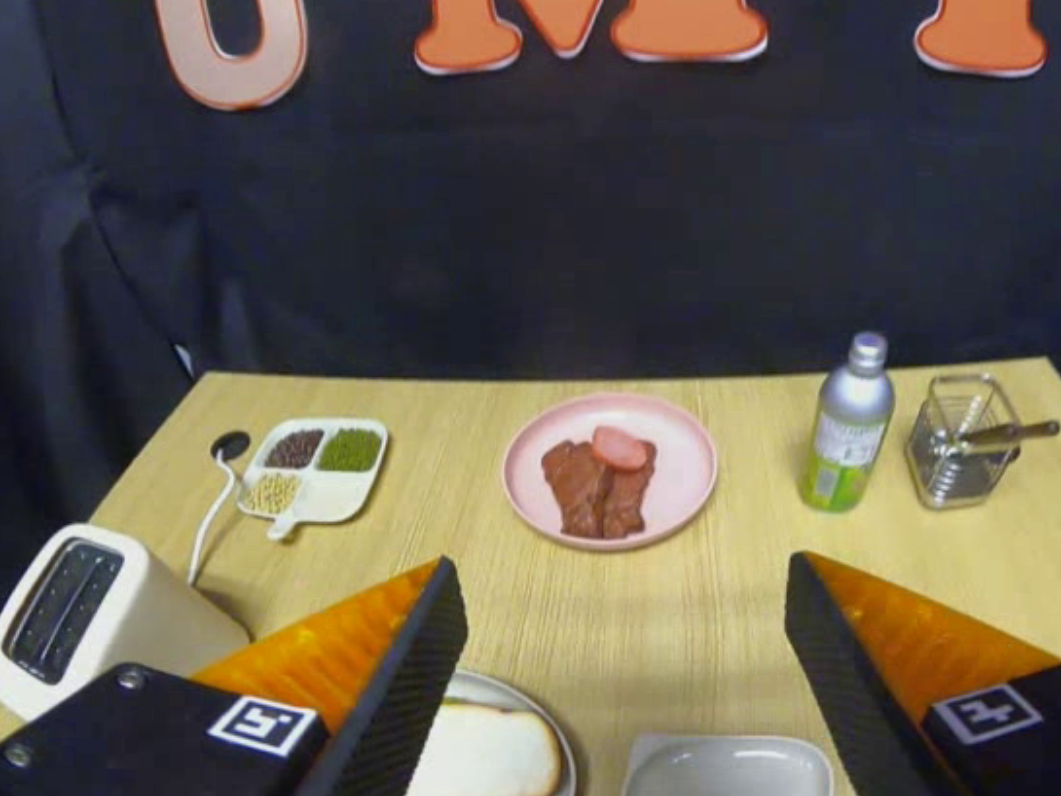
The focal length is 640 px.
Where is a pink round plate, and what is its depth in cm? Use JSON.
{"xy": [645, 415], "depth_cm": 69.8}
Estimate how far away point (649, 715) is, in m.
0.38
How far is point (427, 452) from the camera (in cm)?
67.6
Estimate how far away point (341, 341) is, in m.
0.91
